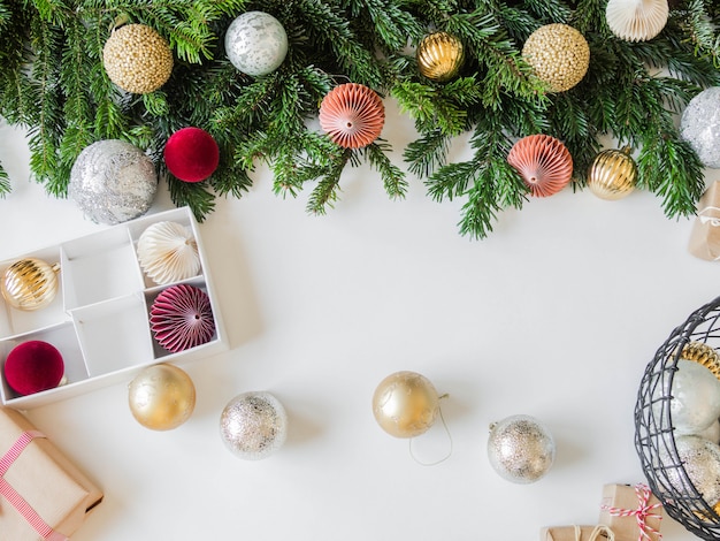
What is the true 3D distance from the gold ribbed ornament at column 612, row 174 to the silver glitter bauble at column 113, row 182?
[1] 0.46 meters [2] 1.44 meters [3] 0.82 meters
[1]
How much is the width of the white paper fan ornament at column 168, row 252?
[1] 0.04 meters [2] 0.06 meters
[2]
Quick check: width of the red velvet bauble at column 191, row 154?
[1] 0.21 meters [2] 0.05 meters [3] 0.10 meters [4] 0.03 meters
[2]
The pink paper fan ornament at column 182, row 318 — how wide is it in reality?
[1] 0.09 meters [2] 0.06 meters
[2]
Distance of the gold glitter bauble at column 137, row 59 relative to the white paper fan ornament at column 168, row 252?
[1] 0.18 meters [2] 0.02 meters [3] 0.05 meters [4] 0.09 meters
[1]
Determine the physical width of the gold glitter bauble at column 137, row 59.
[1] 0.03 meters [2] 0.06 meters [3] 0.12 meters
[2]
